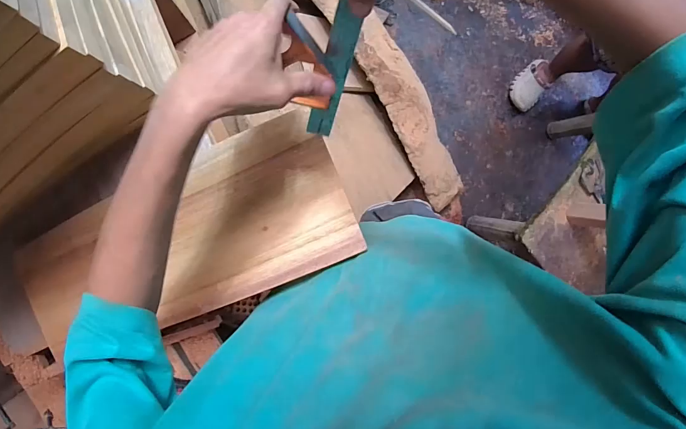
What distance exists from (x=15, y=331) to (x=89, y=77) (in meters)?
0.509

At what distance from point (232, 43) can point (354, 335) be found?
0.279m

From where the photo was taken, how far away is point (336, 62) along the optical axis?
33.5 centimetres

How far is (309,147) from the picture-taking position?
1.560 ft

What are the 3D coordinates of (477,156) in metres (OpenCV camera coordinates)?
(0.509, -0.216, 1.387)

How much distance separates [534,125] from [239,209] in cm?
134.4

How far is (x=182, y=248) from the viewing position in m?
0.461

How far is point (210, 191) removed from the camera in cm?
46.4

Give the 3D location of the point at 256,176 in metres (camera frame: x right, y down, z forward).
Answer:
(-0.106, -0.046, 0.469)

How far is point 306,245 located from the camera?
1.563 feet

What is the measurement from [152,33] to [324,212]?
368 millimetres

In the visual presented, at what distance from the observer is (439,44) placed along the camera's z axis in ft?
4.464

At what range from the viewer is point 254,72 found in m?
0.258

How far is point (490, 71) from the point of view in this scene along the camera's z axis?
4.494ft

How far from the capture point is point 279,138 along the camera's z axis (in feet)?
1.544

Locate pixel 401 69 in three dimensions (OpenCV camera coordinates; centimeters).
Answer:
(17.9, -42.9, 108.7)
